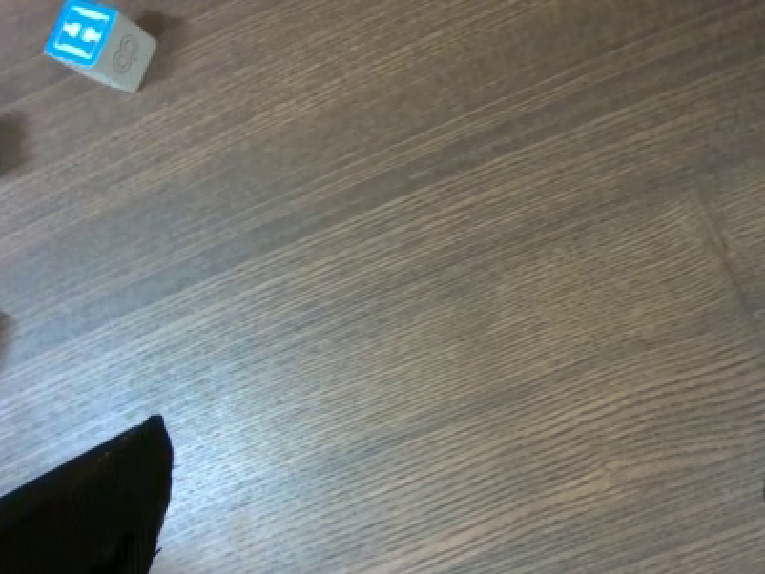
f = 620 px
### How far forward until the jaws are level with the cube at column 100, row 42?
0.223 metres

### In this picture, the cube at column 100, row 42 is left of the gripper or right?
left

